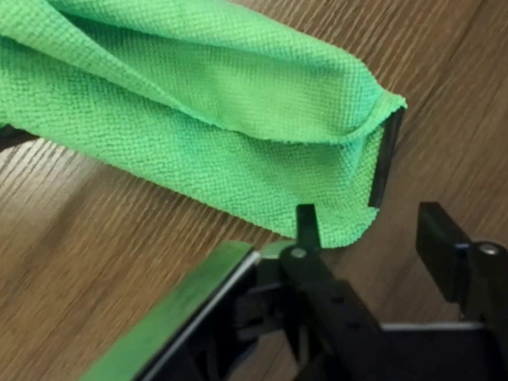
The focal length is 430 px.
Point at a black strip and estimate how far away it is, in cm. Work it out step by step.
Pixel: (393, 122)
Endpoints: (372, 207), (396, 111)
Apparent size = √((396 - 372)² + (207 - 111)²) = 99 px
Real size ≈ 4.3 cm
Distance = focal length · real size / apparent size = 430 · 4.3 / 99 = 18.7 cm
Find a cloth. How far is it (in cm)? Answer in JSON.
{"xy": [119, 64], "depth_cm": 14.5}
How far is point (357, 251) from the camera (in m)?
0.203
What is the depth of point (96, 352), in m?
0.190
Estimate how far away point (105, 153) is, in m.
0.161
